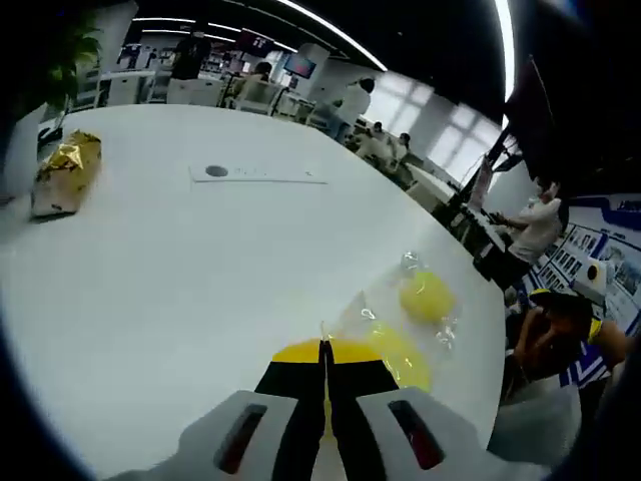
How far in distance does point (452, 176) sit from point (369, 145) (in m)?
1.988

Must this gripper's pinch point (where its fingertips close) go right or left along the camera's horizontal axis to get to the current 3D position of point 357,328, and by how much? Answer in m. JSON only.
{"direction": "right", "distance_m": 0.036}

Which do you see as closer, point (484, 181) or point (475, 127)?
point (484, 181)

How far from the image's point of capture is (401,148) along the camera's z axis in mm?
3516

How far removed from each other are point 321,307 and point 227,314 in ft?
0.309

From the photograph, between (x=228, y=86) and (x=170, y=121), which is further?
(x=228, y=86)

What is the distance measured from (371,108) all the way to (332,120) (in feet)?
7.075

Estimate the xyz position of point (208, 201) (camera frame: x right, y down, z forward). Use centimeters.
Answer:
(-15.4, -5.2, 25.0)

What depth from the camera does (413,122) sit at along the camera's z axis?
13.423ft

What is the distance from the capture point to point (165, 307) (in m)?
0.132

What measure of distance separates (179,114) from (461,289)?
2.984ft

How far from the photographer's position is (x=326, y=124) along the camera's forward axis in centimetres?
341.7

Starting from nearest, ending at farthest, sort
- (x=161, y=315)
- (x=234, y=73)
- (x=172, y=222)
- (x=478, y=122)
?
(x=161, y=315), (x=172, y=222), (x=234, y=73), (x=478, y=122)

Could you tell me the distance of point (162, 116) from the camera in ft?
1.318

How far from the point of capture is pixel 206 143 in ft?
1.228

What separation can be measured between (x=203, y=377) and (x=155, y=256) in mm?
123

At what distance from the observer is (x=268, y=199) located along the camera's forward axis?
317 mm

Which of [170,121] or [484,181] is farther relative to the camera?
[484,181]

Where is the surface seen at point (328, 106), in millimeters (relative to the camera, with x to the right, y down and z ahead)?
(59, -2365, 3220)

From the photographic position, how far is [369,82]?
9.141 ft

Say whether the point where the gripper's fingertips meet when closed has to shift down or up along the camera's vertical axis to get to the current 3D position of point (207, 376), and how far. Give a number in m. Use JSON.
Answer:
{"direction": "down", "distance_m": 0.047}

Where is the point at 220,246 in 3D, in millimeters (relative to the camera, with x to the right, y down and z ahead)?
(-111, 6, 209)

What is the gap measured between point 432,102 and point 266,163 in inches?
203.97

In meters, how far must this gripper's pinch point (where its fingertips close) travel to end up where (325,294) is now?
0.103

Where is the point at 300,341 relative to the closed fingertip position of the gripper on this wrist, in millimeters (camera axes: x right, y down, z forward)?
(-18, 38, 48)

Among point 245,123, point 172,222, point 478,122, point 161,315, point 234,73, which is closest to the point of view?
point 161,315

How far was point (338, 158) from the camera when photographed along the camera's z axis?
701 millimetres
